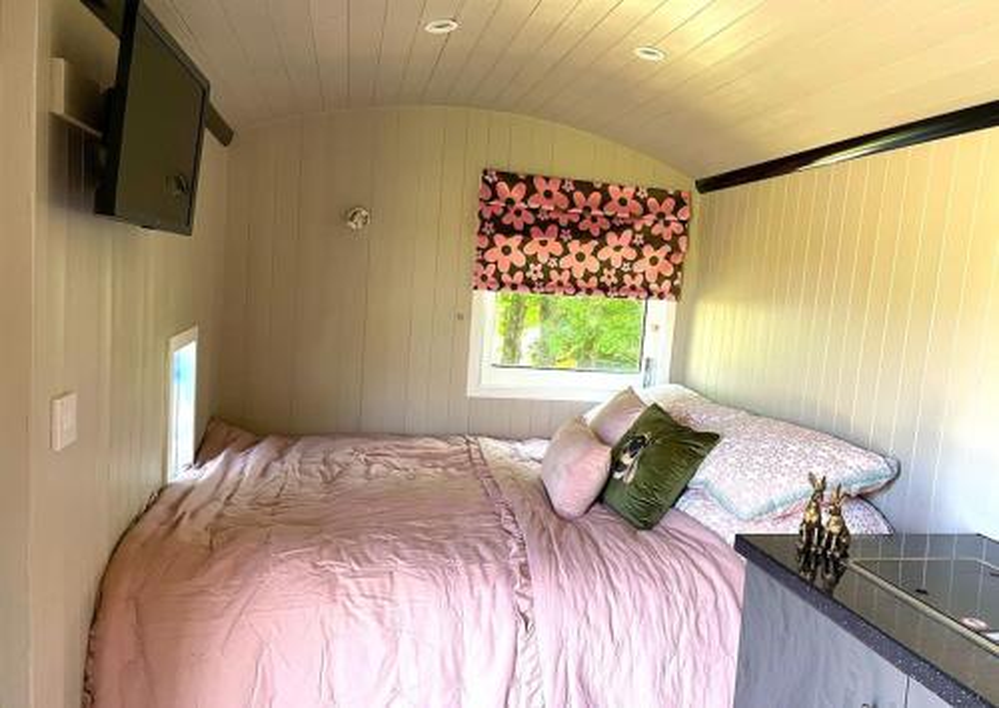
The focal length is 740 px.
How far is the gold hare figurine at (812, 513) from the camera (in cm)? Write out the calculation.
Edges: (820, 476), (805, 553)
Physical span ~ 18.3 cm
Apparent span = sqrt((820 - 805)**2 + (553 - 476)**2) = 78 px
Depth = focal length * physical span / apparent span = 740 * 18.3 / 78 = 173.6 cm
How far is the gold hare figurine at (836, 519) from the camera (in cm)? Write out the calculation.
Edges: (838, 485), (834, 562)
Physical span ~ 17.6 cm
Apparent span = sqrt((838 - 834)**2 + (562 - 485)**2) = 77 px
Depth = focal length * physical span / apparent span = 740 * 17.6 / 77 = 169.1 cm
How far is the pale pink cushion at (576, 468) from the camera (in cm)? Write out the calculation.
Edges: (575, 417), (575, 518)
Physical span ~ 34.4 cm
Apparent span = 518 - 417 = 101 px
Depth = focal length * physical span / apparent span = 740 * 34.4 / 101 = 252.0 cm
